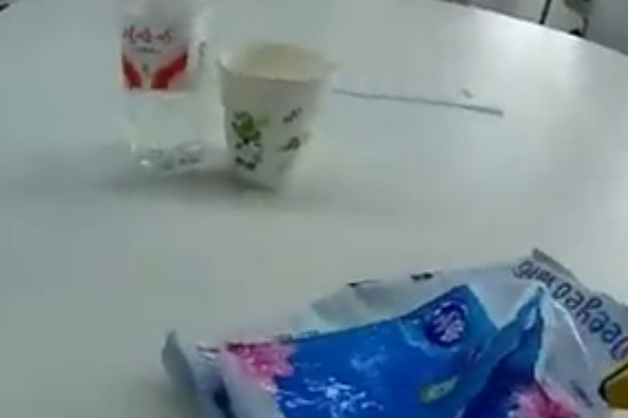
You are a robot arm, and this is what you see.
Input: Tell me the width of the paper cup in the real world. [millimeters]
Output: Just about 56 mm.
